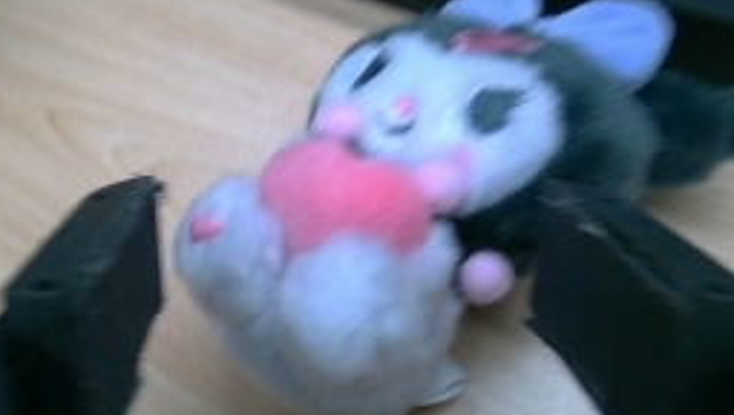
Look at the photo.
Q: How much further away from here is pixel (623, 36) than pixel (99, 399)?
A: 7.5 cm
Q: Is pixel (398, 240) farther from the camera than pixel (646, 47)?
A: no
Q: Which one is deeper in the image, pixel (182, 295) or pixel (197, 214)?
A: pixel (182, 295)
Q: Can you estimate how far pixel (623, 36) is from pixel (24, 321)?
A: 13.1 cm
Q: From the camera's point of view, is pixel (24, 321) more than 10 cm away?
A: no
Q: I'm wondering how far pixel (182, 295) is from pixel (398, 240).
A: 7.1 cm
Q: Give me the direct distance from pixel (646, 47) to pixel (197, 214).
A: 10.2 cm
